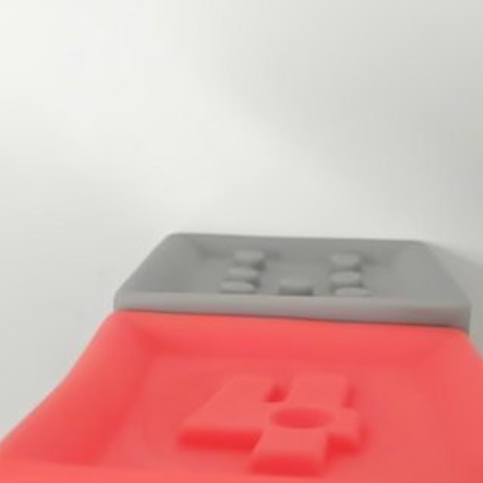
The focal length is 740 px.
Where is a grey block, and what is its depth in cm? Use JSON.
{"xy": [320, 279], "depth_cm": 14.2}
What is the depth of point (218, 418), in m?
0.080
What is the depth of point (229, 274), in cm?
13.9
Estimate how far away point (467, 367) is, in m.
0.100
